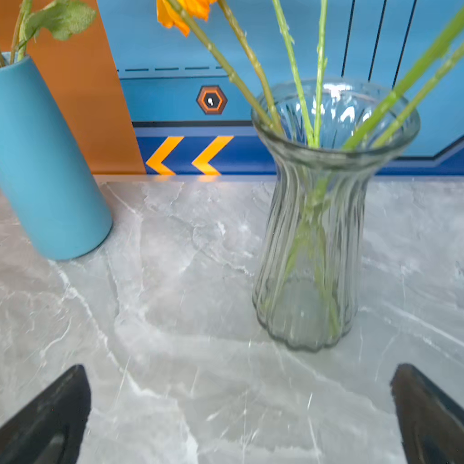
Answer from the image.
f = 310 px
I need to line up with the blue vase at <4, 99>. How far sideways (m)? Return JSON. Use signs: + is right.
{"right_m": -0.212}

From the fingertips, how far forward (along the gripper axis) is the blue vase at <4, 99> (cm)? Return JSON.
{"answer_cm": 23.0}

